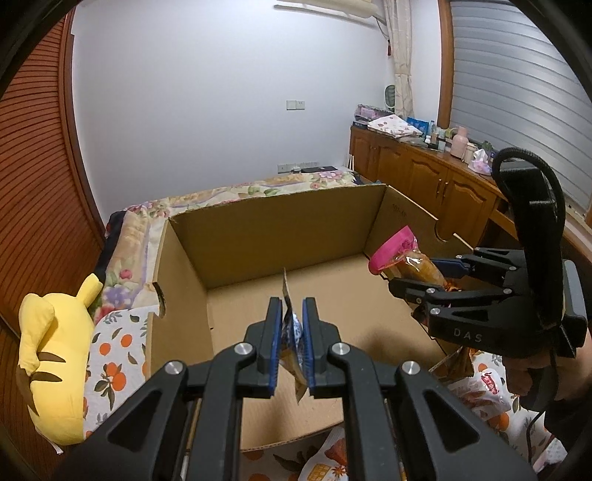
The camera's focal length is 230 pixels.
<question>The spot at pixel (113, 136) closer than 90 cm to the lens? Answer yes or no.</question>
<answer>No.</answer>
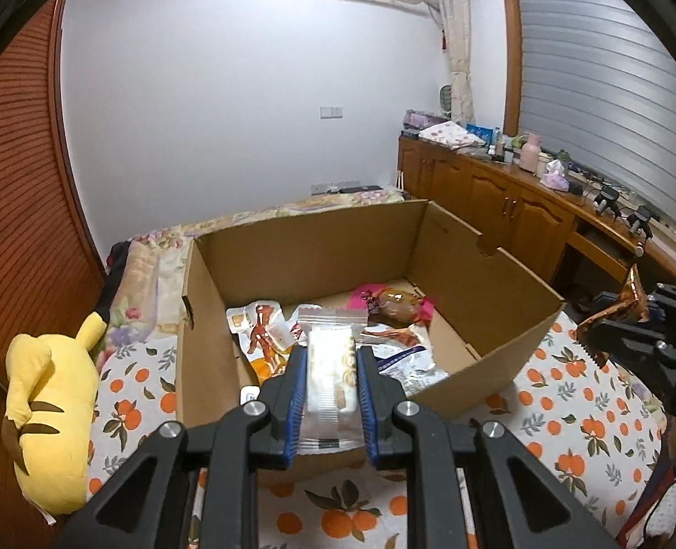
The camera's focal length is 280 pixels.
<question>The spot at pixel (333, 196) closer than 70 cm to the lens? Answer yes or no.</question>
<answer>No.</answer>
